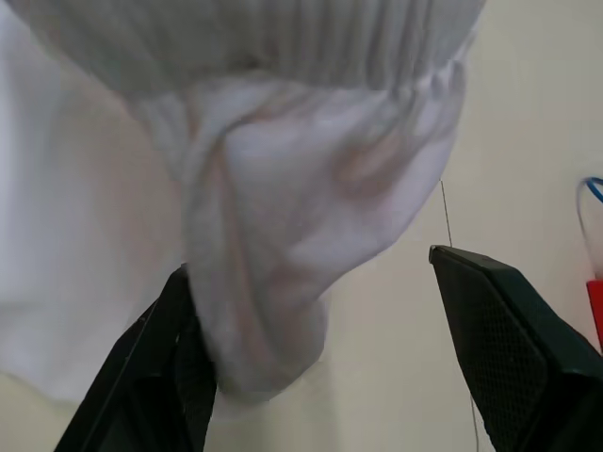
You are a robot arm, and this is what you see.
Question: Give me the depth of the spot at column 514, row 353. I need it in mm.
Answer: Its depth is about 63mm.

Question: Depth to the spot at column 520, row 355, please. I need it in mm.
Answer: 62mm or so.

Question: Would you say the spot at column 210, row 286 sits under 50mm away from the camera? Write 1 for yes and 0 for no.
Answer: 0

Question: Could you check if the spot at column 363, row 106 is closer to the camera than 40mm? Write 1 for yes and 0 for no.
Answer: 0

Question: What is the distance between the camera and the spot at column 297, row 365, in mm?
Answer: 78mm, roughly.

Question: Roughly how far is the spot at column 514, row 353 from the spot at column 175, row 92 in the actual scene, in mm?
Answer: Roughly 75mm in a straight line.

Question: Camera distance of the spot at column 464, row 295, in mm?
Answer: I'd say 82mm.

